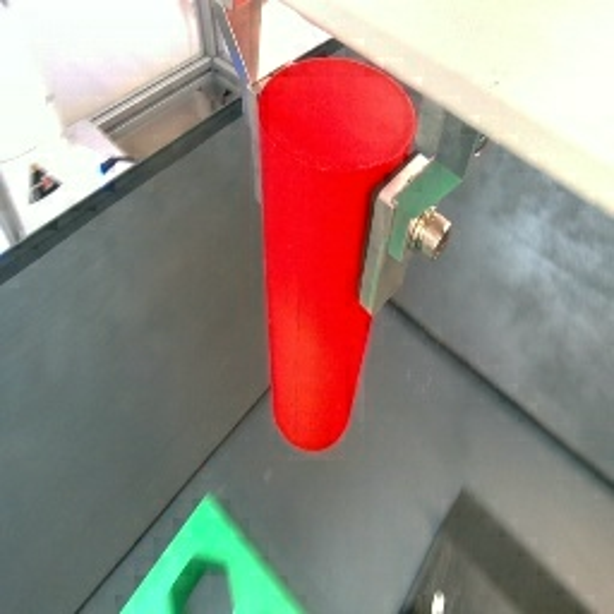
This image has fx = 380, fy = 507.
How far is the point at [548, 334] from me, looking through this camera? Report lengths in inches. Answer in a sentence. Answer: That's 16.1 in.
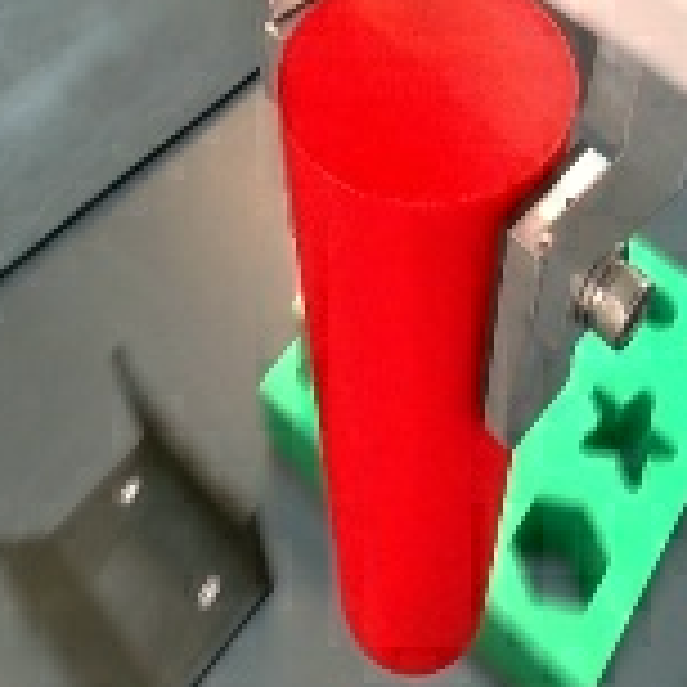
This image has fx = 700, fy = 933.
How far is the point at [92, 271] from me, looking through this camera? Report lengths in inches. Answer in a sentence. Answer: That's 21.7 in.
